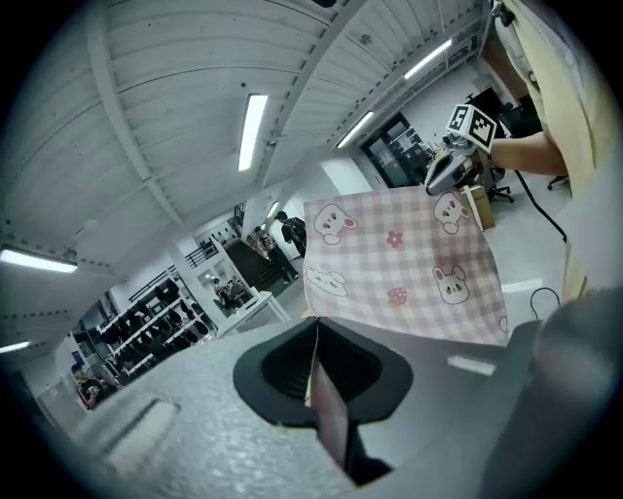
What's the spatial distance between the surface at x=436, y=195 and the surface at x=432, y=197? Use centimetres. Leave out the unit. 1.0
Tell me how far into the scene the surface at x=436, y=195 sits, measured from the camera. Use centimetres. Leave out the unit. 24.5
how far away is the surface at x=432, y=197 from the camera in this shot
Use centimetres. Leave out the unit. 25.0
